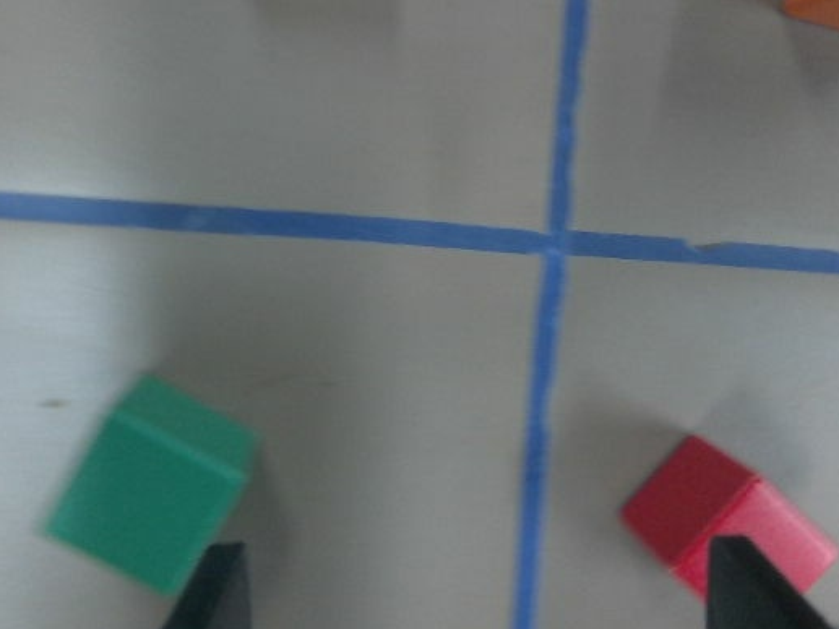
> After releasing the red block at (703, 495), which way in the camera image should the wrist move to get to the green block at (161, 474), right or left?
left
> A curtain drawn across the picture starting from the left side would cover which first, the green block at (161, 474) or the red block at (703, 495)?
the green block
